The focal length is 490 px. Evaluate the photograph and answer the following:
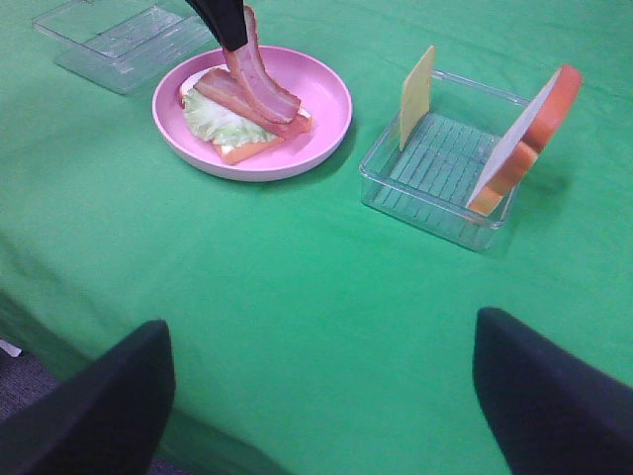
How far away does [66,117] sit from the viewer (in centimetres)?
52.1

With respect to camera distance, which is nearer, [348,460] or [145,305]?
[348,460]

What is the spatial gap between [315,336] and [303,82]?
0.319 metres

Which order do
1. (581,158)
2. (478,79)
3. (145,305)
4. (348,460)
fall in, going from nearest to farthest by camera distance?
1. (348,460)
2. (145,305)
3. (581,158)
4. (478,79)

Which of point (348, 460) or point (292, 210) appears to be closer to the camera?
point (348, 460)

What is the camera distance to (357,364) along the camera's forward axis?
36.8 cm

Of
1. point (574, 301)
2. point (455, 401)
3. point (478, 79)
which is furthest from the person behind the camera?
point (478, 79)

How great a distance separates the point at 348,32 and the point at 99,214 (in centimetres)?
41.7

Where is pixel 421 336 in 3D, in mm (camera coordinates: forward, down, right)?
(387, 92, 82)

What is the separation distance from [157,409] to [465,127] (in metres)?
0.519

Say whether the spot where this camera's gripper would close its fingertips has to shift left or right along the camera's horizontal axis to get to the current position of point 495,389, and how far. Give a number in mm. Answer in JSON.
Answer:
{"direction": "right", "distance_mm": 39}

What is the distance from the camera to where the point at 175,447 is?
1.264 ft

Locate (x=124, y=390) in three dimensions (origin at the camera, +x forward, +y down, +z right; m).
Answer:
(0.092, 0.032, -0.035)

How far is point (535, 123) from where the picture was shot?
38.2 cm

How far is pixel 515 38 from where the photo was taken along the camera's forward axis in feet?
2.298

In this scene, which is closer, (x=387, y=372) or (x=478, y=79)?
(x=387, y=372)

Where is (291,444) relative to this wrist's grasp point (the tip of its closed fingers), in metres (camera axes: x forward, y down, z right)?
(0.210, 0.119, -0.017)

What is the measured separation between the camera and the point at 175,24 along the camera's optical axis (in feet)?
2.082

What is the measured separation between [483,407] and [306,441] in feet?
0.797

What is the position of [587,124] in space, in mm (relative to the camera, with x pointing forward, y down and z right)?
(584, -111, 318)

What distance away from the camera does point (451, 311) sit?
40.4 cm

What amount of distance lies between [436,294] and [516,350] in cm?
32.3

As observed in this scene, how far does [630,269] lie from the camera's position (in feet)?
1.468

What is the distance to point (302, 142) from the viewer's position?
518 mm

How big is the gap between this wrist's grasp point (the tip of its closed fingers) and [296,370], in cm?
25.4

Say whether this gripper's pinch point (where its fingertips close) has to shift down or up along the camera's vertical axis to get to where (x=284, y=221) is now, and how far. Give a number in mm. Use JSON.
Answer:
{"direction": "up", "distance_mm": 29}

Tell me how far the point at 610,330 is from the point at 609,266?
6.8cm
